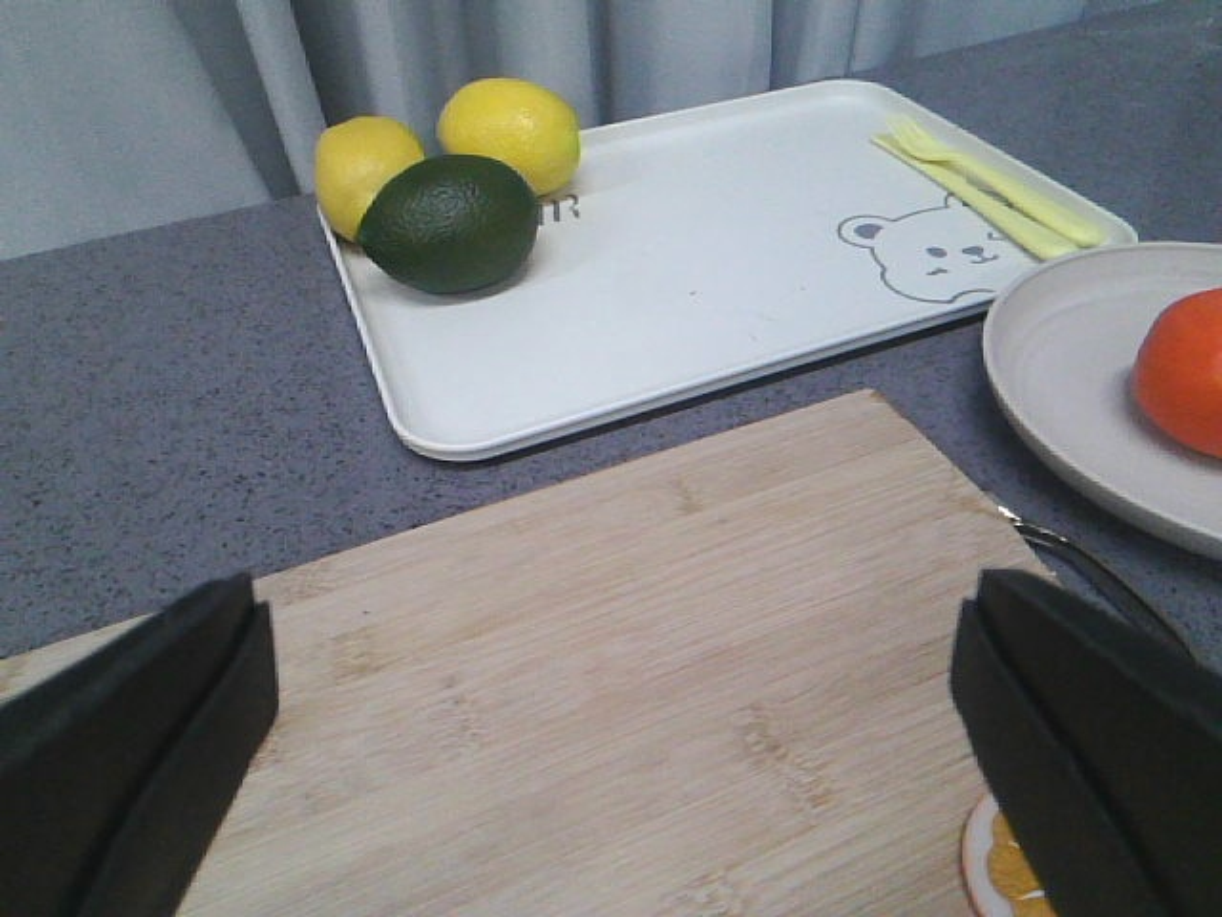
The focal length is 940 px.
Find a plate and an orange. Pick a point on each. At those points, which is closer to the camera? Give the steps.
Plate: at (1066, 325), depth ≈ 43.0 cm
Orange: at (1177, 371), depth ≈ 35.2 cm
Depths: 35.2 < 43.0
Answer: orange
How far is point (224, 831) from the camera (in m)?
0.250
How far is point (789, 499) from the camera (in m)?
0.337
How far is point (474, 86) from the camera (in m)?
0.520
